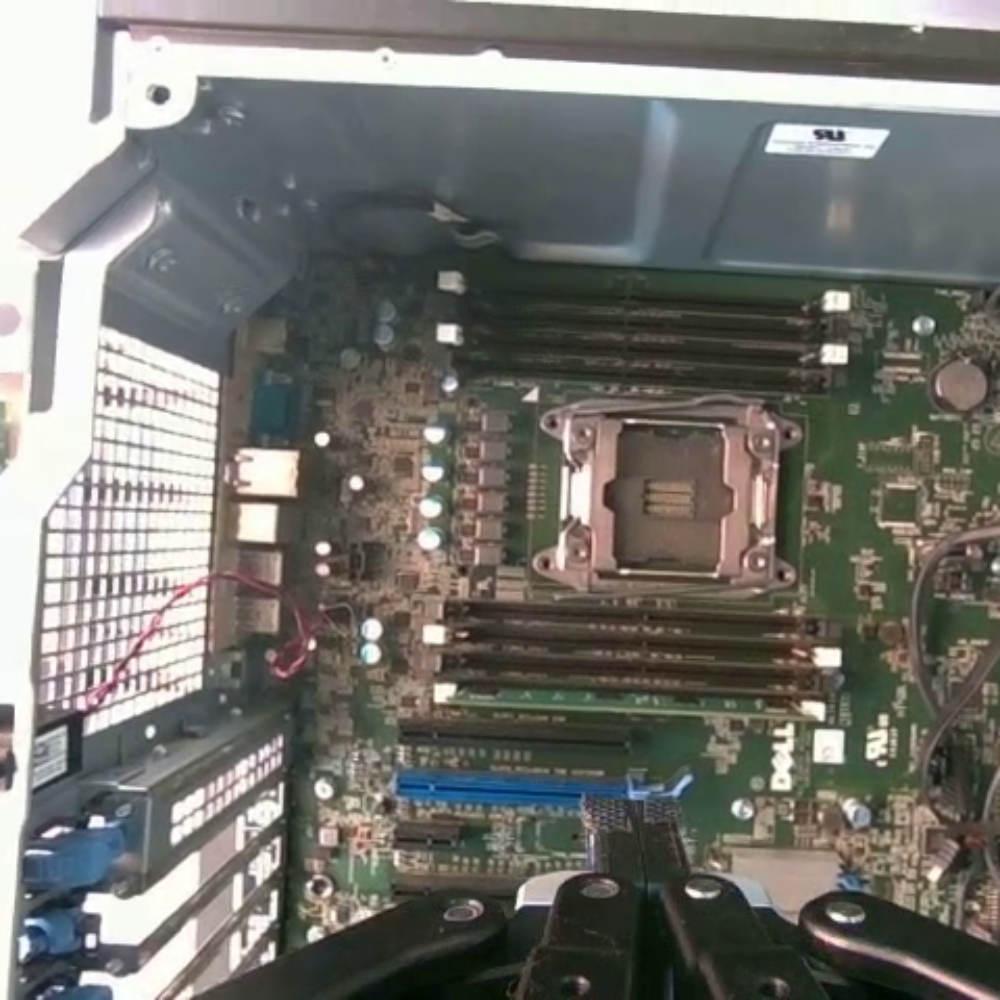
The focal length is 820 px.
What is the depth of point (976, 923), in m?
0.325
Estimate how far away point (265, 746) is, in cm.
30.0
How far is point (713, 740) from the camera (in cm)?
32.7
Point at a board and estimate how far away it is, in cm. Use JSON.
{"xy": [428, 373], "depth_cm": 33.0}
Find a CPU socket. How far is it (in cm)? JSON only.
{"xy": [669, 484], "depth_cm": 32.7}
